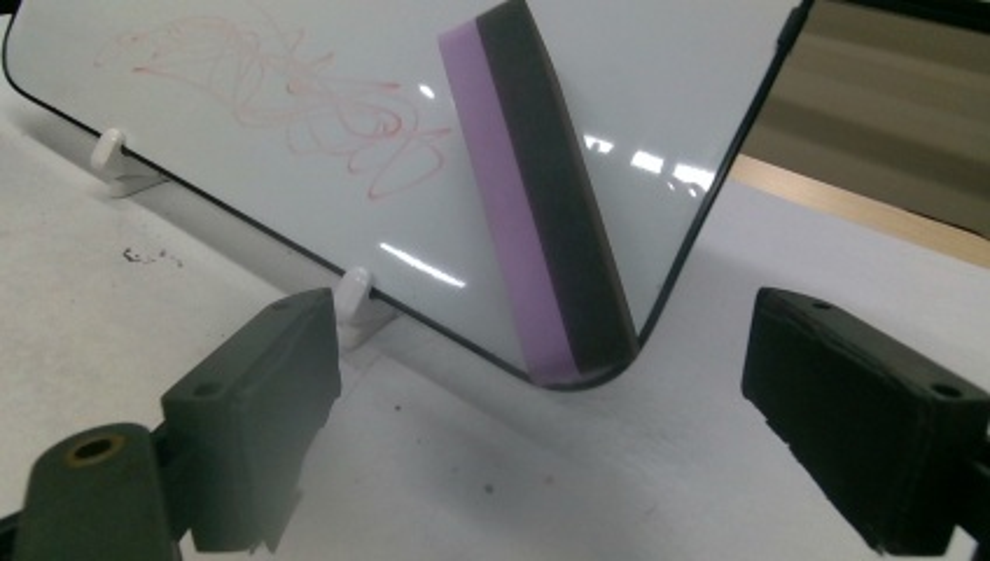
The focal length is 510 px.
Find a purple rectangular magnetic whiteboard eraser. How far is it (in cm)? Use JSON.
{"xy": [575, 330], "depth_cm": 12.8}
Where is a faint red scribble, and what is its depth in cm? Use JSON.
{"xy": [349, 120], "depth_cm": 21.5}
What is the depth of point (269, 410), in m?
0.07
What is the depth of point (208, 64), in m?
0.24
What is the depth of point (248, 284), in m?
0.23
